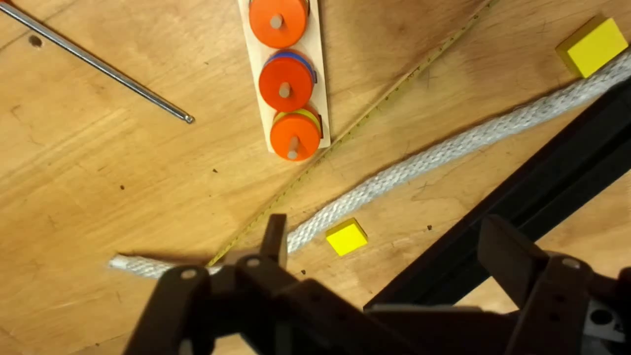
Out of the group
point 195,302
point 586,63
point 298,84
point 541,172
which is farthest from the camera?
point 541,172

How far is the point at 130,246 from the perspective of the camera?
1.229ft

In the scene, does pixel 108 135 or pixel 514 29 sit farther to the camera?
pixel 108 135

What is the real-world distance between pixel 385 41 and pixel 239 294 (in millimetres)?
229

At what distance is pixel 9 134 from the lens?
319 mm

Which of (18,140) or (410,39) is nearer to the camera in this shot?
(410,39)

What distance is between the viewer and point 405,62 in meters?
0.282

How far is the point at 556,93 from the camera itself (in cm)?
28.4

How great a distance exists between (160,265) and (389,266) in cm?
23.4

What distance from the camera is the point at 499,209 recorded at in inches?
13.03

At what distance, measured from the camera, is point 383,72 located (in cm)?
28.6

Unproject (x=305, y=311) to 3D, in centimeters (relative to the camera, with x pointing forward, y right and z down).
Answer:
(8.6, -0.3, 3.1)

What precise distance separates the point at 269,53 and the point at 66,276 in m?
0.340

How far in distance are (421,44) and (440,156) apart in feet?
0.301

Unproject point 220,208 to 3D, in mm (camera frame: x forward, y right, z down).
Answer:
(350, -94, 28)

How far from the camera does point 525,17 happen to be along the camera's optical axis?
26.5 centimetres

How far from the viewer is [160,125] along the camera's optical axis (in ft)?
1.021

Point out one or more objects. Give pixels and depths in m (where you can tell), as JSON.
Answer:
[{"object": "tape measure", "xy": [366, 115], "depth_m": 0.293}, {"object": "wooden block", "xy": [306, 43], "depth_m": 0.257}, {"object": "rope", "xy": [394, 177]}]
